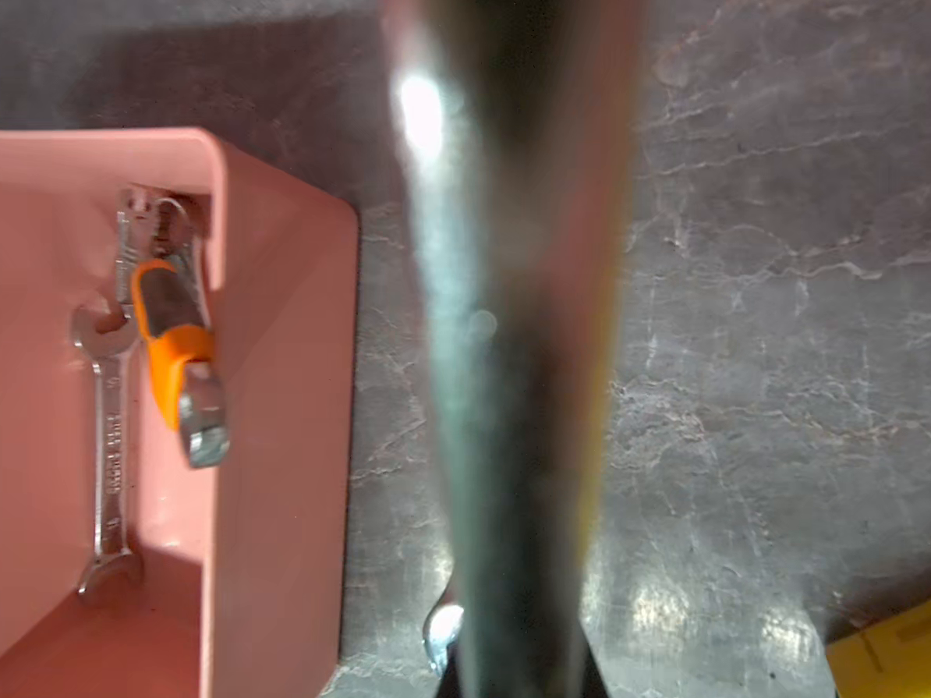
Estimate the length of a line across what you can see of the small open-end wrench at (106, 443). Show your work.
Actual span ≈ 13.3 cm
Edges: (105, 332), (108, 595)
Apparent span = √((108 − 105)² + (595 − 332)²) = 263 px
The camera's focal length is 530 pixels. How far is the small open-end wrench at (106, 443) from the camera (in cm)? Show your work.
Distance from the camera = focal length × actual span ÷ apparent span = 530 × 13.3 ÷ 263 = 26.8 cm
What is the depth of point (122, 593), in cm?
28.4
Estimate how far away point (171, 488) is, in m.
0.28
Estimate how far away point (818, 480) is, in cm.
18.9
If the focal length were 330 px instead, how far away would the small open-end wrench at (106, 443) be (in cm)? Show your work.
Distance from the camera = focal length × actual span ÷ apparent span = 330 × 13.3 ÷ 263 = 16.7 cm
